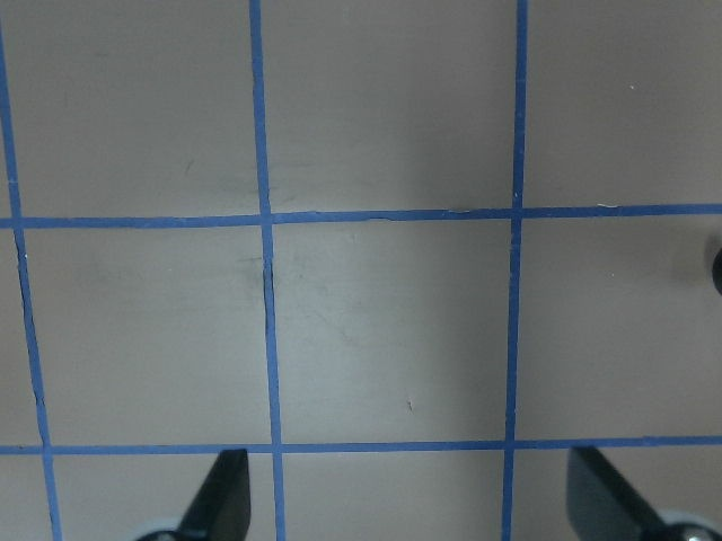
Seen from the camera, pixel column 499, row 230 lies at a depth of 0.50 metres.
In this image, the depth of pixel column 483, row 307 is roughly 0.51 metres.
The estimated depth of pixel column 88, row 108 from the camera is 0.49 metres.
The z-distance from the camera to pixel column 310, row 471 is 0.55 metres.
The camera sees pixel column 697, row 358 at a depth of 0.52 metres.
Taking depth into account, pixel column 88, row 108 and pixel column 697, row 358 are 0.64 metres apart.
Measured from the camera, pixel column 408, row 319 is 0.52 metres away.
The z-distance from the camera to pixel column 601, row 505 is 0.12 metres.
